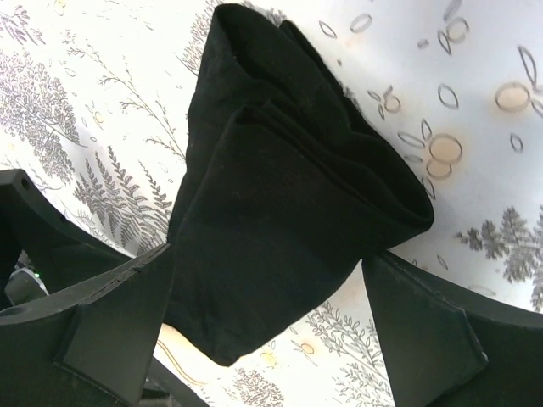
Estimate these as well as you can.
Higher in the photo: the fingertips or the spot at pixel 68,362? the fingertips
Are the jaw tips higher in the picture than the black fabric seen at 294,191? no
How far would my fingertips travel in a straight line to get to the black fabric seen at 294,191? about 29 millimeters
